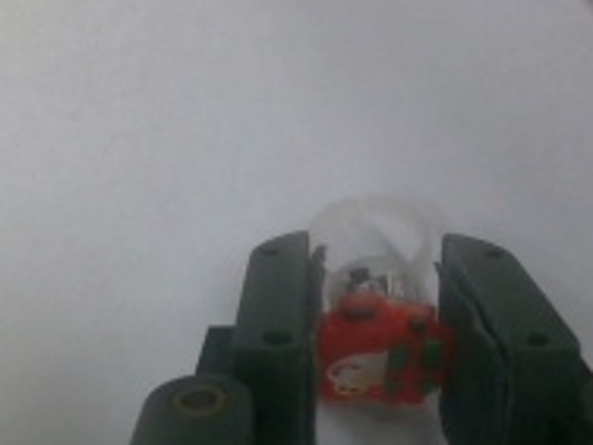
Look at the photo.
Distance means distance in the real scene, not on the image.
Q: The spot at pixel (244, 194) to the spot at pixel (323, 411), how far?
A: 0.042 m
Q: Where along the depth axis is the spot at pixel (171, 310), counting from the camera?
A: 0.121 m
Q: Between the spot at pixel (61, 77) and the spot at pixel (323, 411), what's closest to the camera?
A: the spot at pixel (323, 411)
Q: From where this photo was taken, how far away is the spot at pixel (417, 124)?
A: 0.132 m
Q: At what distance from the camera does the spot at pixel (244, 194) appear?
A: 0.129 m
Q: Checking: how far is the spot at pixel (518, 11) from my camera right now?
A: 0.141 m
